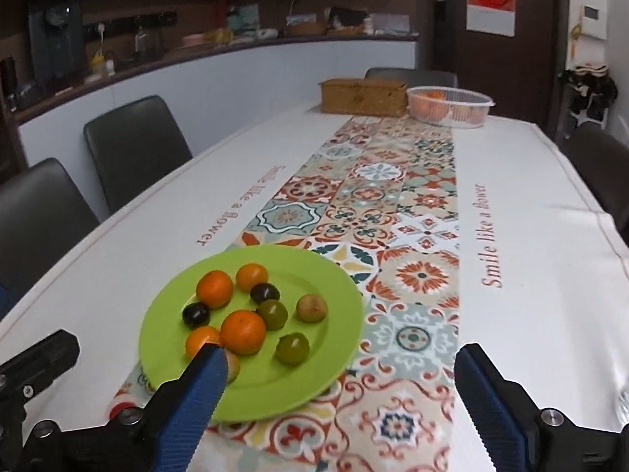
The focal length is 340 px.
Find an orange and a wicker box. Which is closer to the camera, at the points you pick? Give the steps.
Orange: at (242, 330), depth ≈ 27.3 cm
Wicker box: at (362, 97), depth ≈ 93.9 cm
Depths: 27.3 < 93.9
Closer to the camera: orange
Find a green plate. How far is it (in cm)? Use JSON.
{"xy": [267, 388], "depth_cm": 25.2}
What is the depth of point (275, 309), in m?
0.304
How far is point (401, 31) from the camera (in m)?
1.741
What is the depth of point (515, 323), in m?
0.310
